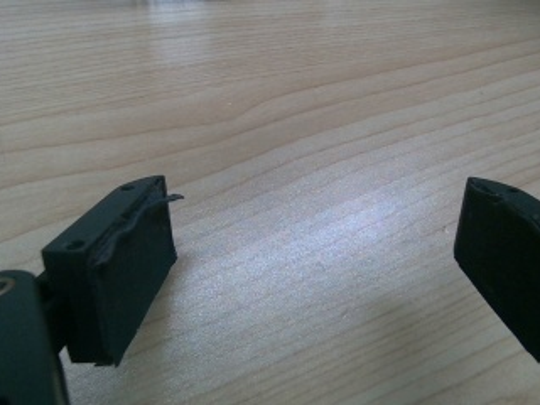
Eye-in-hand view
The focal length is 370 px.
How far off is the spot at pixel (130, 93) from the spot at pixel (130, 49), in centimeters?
roughly 2.4 centimeters
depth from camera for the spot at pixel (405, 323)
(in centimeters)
That's 10.8 centimeters.
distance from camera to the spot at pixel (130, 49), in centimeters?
Roughly 15.0 centimeters.
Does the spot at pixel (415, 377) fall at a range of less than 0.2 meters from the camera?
Yes
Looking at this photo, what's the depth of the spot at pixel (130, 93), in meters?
The spot at pixel (130, 93) sits about 0.139 meters away.
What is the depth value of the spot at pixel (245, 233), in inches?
Roughly 4.6 inches.
